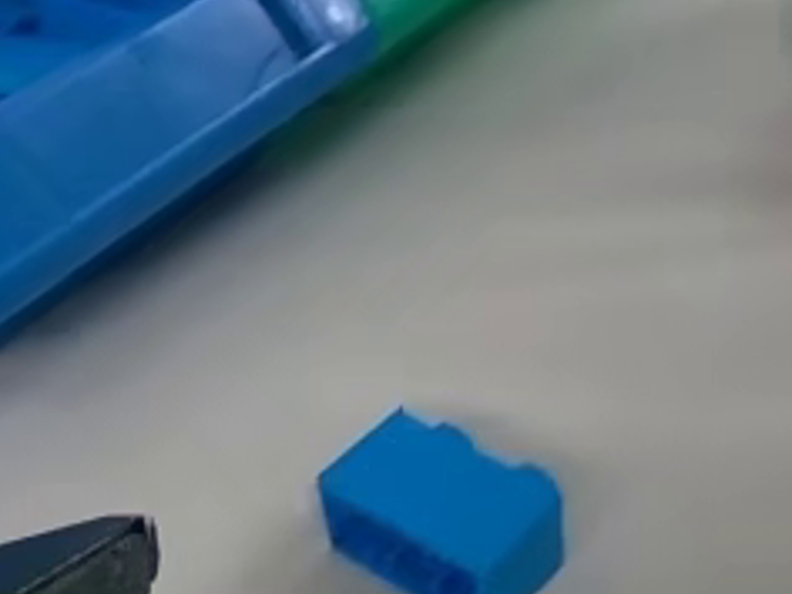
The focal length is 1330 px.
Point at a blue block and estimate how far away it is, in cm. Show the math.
Location: (444, 521)
Edge pixels: (344, 454), (551, 578)
Size in the image = √((551 - 344)² + (578 - 454)²) = 241 px
Real size ≈ 3.6 cm
Depth = focal length · real size / size in the image = 1330 · 3.6 / 241 = 19.9 cm
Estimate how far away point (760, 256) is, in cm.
24.9
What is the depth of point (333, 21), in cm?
24.9
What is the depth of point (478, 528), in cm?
18.9
